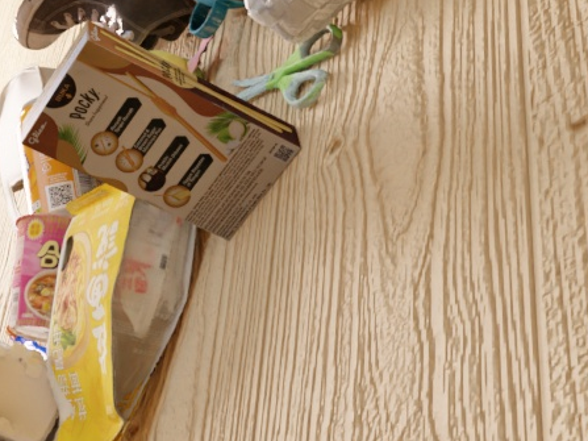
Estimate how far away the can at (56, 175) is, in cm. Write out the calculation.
Edge pixels: (23, 183), (100, 183)
Physical size ≈ 8.0 cm
Apparent size = 100 − 23 = 77 px
Focal length ≈ 1210 px
Distance = focal length × physical size ÷ apparent size = 1210 × 8.0 ÷ 77 = 125.7 cm
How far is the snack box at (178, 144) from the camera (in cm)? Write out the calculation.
Edge pixels: (48, 79), (268, 191)
Physical size ≈ 18.8 cm
Apparent size = √((268 − 48)² + (191 − 79)²) = 247 px
Distance = focal length × physical size ÷ apparent size = 1210 × 18.8 ÷ 247 = 92.1 cm
